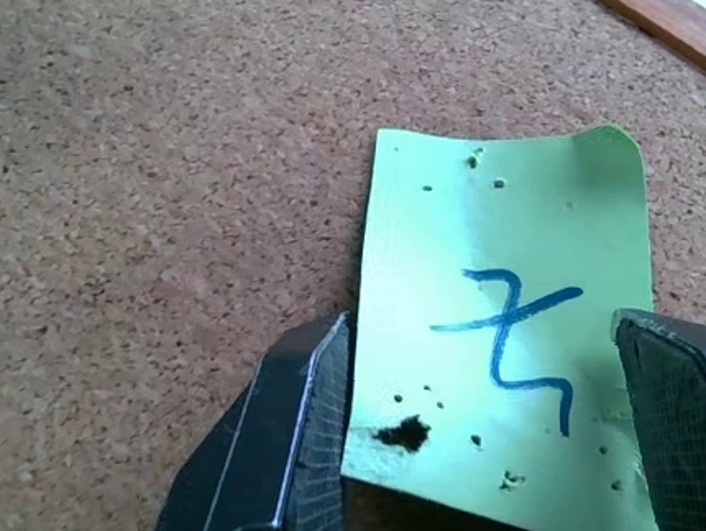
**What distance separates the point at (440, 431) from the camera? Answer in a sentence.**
The camera sees the point at (440, 431) at a depth of 9.9cm.

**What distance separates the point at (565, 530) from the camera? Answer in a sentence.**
The camera sees the point at (565, 530) at a depth of 8.7cm.

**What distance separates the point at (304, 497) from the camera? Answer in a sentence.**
The camera sees the point at (304, 497) at a depth of 6.6cm.

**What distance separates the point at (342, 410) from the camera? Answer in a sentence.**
The camera sees the point at (342, 410) at a depth of 9.3cm.

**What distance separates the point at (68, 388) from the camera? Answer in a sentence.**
The camera sees the point at (68, 388) at a depth of 9.8cm.

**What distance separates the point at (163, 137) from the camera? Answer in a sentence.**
The camera sees the point at (163, 137) at a depth of 12.7cm.

